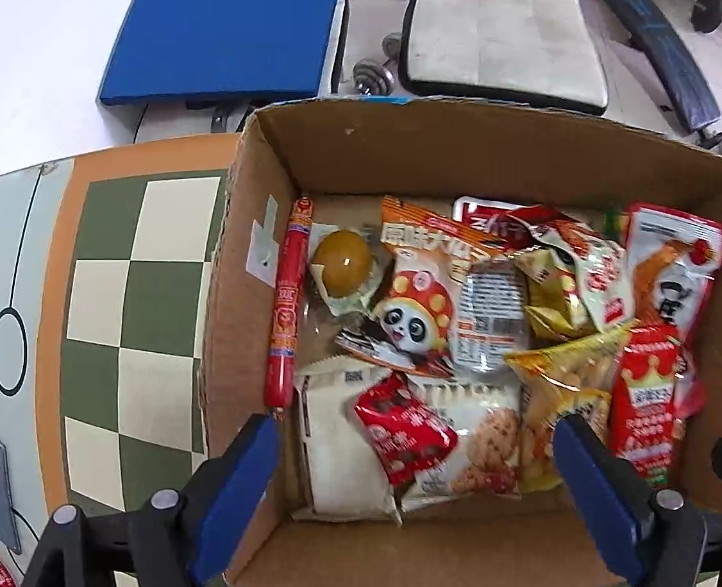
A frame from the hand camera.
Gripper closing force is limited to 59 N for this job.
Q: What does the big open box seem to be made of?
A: Brown cardboard
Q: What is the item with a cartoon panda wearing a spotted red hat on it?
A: It is a snack packet with an orange top and Chinese writing.
Q: Camera distance of the yellow chip bag at pixel [565, 386]? No need to be exact.
A: 20cm or so.
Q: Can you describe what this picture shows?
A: A gripper with blue-lined fingers is held over an open box of assorted packaged snacks, which sits on a surface with a green and cream checkered pattern.
Q: What's the distance to the red crown pack at pixel [649, 405] from the camera position? No need to be exact.
A: Its depth is about 20cm.
Q: Report the point-to-point distance between the panda pack at pixel [411, 309] and the long red sausage at pixel [286, 315]. No need to be exact.
A: Somewhere around 8cm.
Q: Check whether the distance from the camera to pixel [235, 422] exceeds 10cm. Return a boolean.
A: true
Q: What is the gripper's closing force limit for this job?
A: The closing force limit is 59 N.
